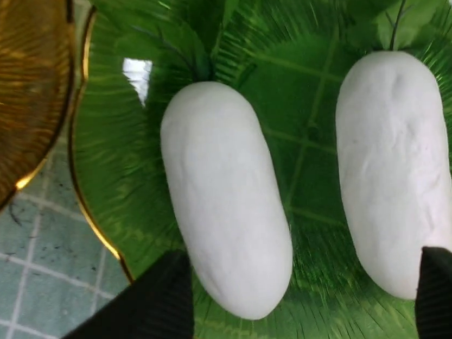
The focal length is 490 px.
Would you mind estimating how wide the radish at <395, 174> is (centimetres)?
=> 5.3 centimetres.
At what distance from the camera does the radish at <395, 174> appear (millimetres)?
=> 228 millimetres.
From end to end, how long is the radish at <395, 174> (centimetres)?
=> 12.3 centimetres.
